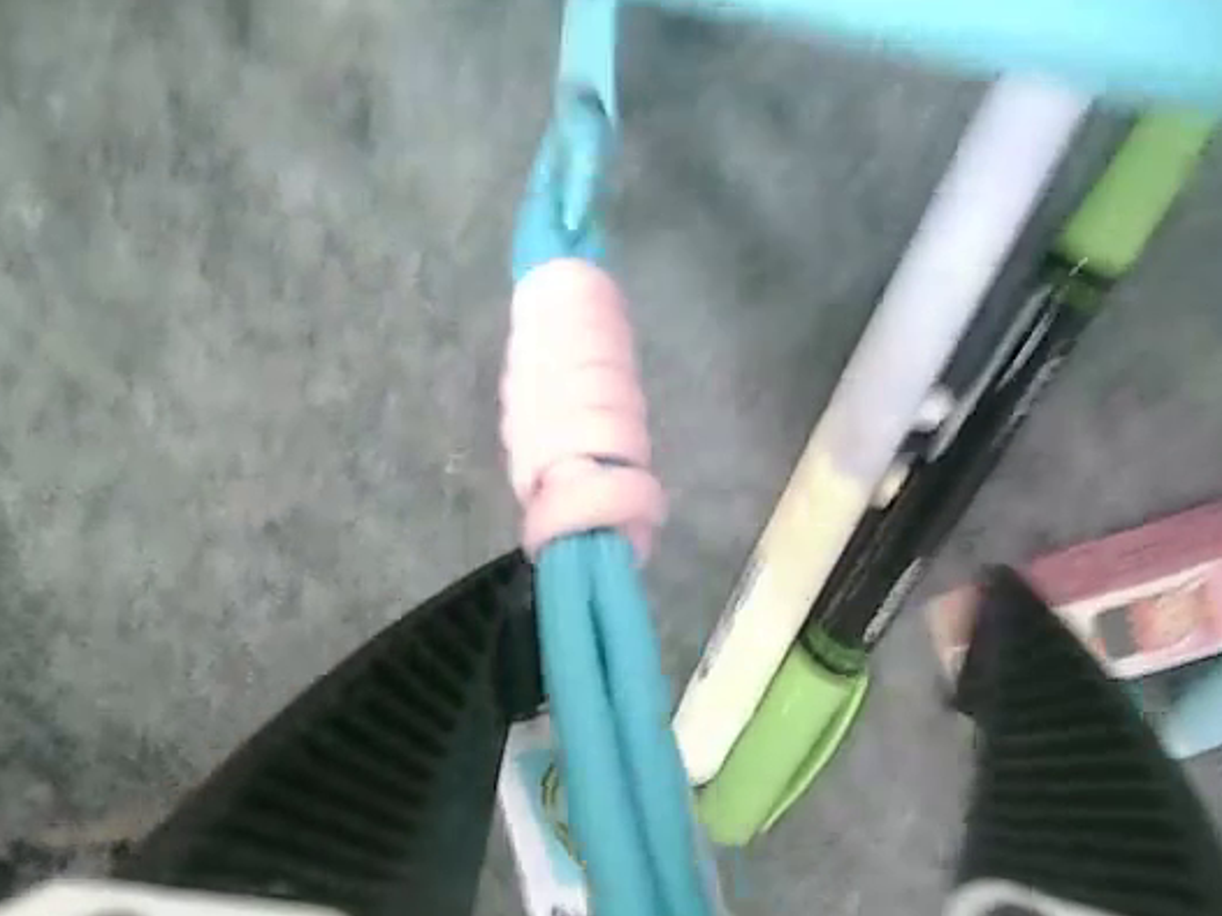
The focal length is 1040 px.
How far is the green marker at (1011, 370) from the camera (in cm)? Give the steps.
True size ≈ 14.0 cm
Edge pixels: (720, 843), (1171, 111)
Size in the image = √((1171 − 720)² + (843 − 111)²) = 860 px
Distance from the camera = focal length × true size / size in the image = 1040 × 14.0 / 860 = 16.9 cm
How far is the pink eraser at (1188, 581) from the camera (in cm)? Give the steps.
True size ≈ 2.1 cm
Edge pixels: (1169, 519), (1211, 654)
Size in the image = √((1211 − 1169)² + (654 − 519)²) = 141 px
Distance from the camera = focal length × true size / size in the image = 1040 × 2.1 / 141 = 15.5 cm
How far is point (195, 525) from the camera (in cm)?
17.2
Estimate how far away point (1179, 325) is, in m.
0.156
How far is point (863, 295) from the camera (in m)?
0.154
